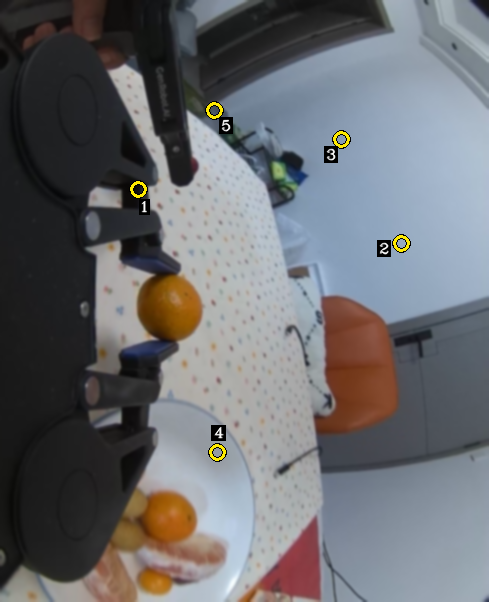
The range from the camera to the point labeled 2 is 1.5 m.
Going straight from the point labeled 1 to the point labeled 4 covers 0.2 m.
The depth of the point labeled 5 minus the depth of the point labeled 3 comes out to 0.6 m.
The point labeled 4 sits 0.2 m from the camera.
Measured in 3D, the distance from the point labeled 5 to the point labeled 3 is 1.4 m.
